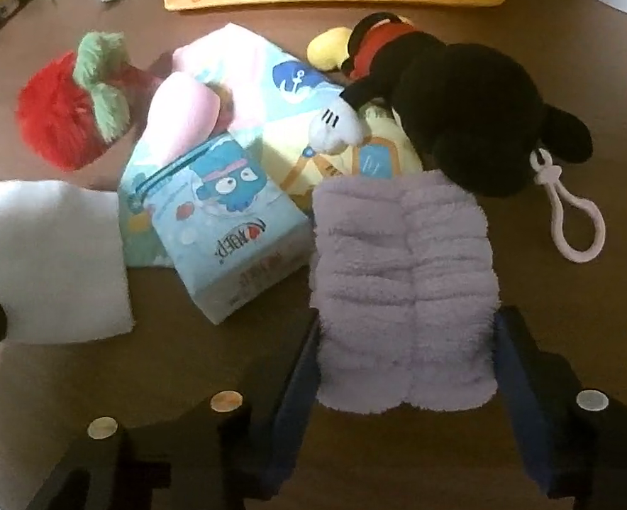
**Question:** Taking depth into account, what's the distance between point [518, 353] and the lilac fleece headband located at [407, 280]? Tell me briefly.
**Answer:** Roughly 4.6 cm.

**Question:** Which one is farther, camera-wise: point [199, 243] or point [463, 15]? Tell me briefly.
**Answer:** point [463, 15]

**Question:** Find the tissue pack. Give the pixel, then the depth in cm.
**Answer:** [232, 238], 16.2 cm

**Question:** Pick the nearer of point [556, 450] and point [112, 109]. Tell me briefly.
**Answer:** Looks like point [556, 450].

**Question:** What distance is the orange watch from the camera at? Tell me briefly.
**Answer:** The camera can't see the orange watch from here.

